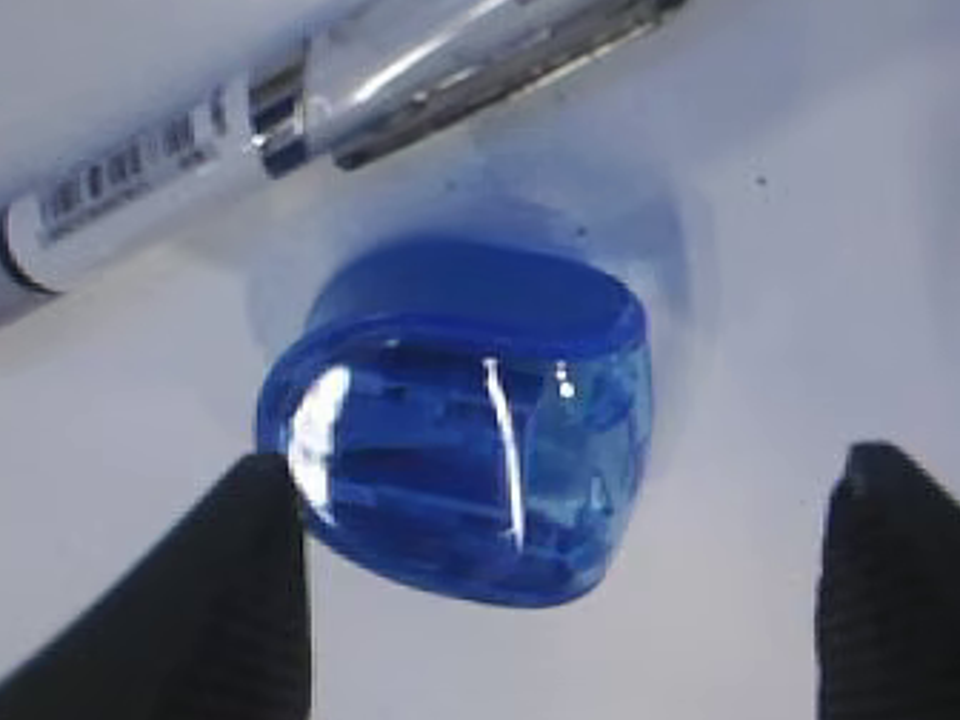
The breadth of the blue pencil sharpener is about 4.0 cm.
